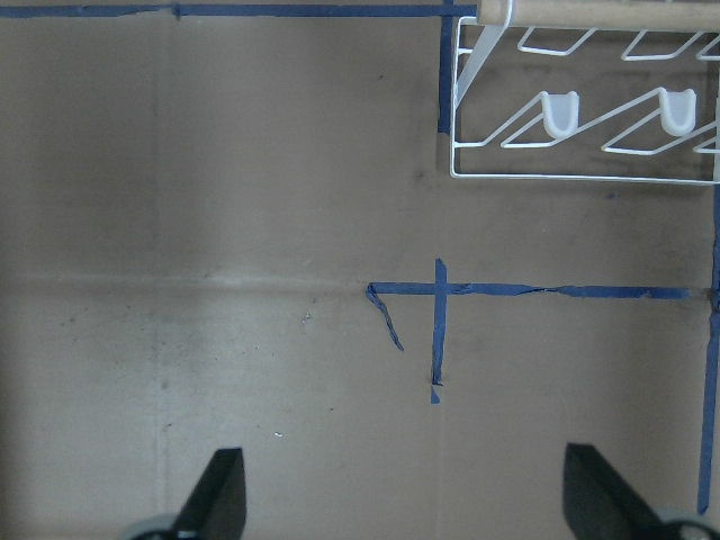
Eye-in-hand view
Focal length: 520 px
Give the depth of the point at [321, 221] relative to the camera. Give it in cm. 45.6cm
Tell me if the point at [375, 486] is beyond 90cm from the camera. nope
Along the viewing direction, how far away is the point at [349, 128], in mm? 451mm
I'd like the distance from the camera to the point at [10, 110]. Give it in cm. 45.7cm
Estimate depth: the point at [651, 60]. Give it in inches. 17.4in
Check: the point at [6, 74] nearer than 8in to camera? nope
